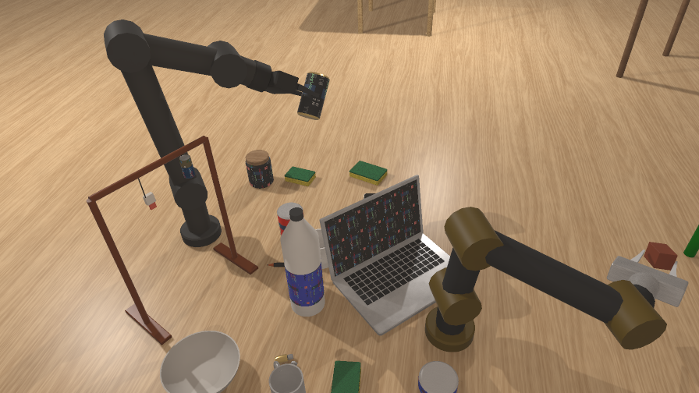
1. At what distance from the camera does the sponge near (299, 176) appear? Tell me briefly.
Looks like 166.9 cm.
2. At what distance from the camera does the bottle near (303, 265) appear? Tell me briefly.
Looks like 112.7 cm.
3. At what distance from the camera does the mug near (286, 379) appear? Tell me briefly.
Looks like 105.6 cm.
